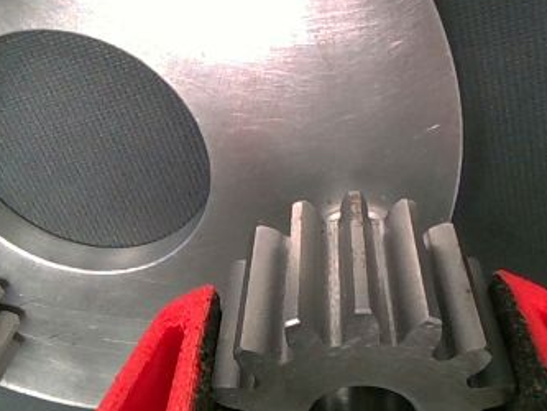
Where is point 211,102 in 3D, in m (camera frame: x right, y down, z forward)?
(-0.010, -0.017, 0.104)

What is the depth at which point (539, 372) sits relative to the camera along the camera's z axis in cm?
7.5

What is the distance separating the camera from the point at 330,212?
0.372 ft

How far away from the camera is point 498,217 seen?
0.117 metres

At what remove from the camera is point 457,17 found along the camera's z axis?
0.096 meters

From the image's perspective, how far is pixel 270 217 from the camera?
11.6 centimetres

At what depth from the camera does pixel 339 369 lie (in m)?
0.081

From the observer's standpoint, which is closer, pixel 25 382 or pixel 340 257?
pixel 340 257

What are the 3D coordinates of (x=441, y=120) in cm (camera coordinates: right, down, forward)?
(2.7, -1.4, 10.1)

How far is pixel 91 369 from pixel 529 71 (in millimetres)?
108

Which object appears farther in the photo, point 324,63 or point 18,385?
point 18,385

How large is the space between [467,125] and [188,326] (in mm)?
57

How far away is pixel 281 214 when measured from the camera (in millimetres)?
115

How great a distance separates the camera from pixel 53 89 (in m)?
0.112

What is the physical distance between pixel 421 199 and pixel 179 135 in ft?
0.145

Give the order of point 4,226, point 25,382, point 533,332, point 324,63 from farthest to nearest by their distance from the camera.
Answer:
point 25,382
point 4,226
point 324,63
point 533,332

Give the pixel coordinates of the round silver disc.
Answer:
[263,20]

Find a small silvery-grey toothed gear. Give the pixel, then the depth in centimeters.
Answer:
[349, 375], 8.2 centimeters

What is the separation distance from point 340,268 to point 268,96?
32 millimetres
